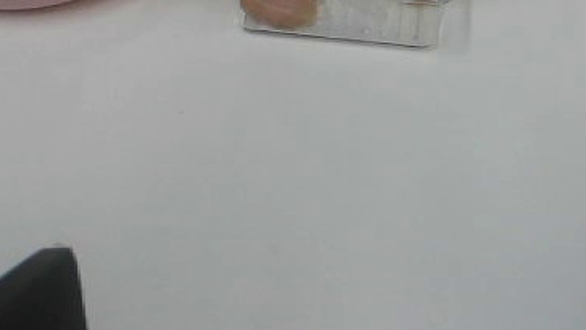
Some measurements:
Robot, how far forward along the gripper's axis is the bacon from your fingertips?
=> 35.0 centimeters.
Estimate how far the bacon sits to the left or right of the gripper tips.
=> Left: 2.9 centimeters.
